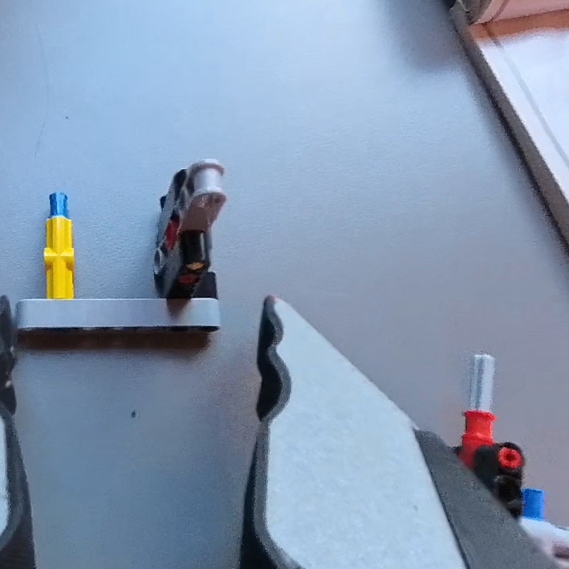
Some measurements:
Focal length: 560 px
* **farther from camera (the spot at pixel 448,369 vs the spot at pixel 134,568):** the spot at pixel 448,369
* **the spot at pixel 483,347 depth estimate:** 0.189 meters
* **measured distance the spot at pixel 394,352 to the spot at pixel 134,568:** 0.097 meters
* **the spot at pixel 448,369 distance from the spot at pixel 483,347:** 0.014 meters
